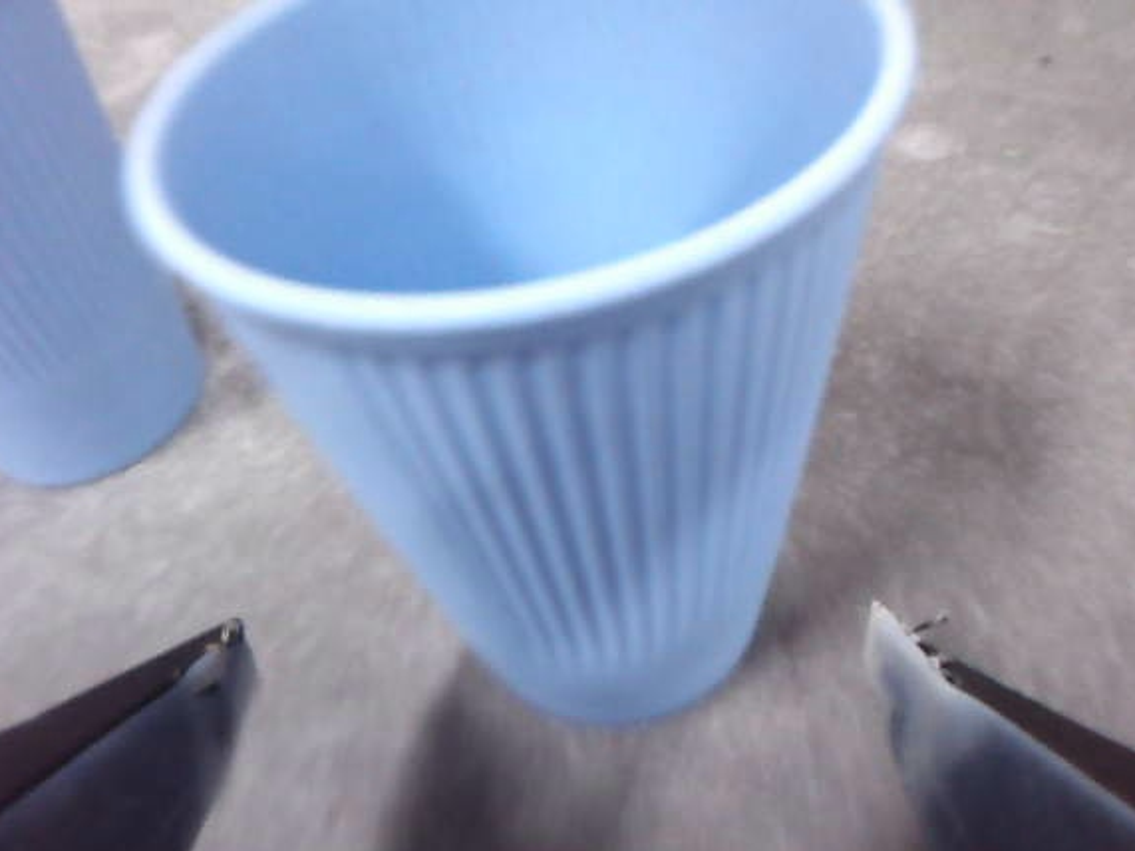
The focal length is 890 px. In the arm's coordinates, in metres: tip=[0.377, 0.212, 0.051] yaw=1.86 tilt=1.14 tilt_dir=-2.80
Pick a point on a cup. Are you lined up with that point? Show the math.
Cup: at (577, 456)
Going straight down, the gripper lands at: (569, 647)
Gap right in the image ≈ 0.006 m
Gap up in the image ≈ -0.009 m (measured in the arm's xy plane; from this camera angle, the point appears above the landing spot)
Image right, in the arm's axes = (cos(yaw), sin(yaw)) = (cos(1.86), sin(1.86)) = (-0.285, 0.958)
Image up, in the arm's axes = (-sin(yaw), cos(yaw)) = (-0.958, -0.285)
Move = gap right × image right + gap up × image up = 0.006 × (-0.285, 0.958) + (-0.009) × (-0.958, -0.285) = (0.007, 0.008) m
New position = tip + move = (0.377, 0.212) + (0.007, 0.008) = (0.384, 0.220) m
Distance to move = √(0.007² + 0.008²) = 0.011 m
Lined up (within 0.02 m)? 0.011 < 0.02, so yes
